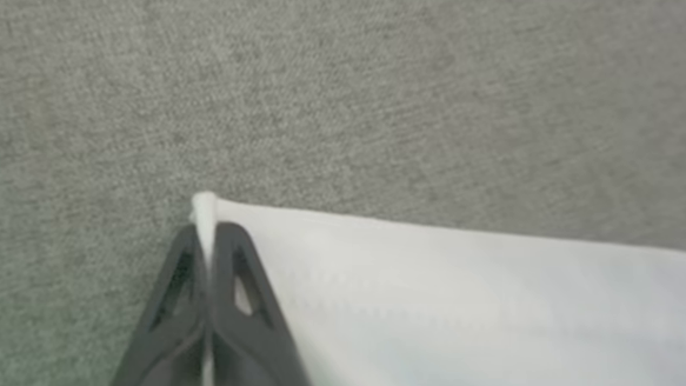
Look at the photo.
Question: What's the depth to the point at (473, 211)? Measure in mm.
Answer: 113 mm

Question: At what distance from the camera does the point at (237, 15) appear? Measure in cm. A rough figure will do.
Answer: 10 cm

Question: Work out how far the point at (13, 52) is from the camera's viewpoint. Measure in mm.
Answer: 87 mm

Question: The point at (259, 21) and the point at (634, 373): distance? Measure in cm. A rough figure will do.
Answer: 10 cm

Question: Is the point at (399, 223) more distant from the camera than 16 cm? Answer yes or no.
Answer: no

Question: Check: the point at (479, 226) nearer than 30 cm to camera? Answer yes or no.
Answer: yes

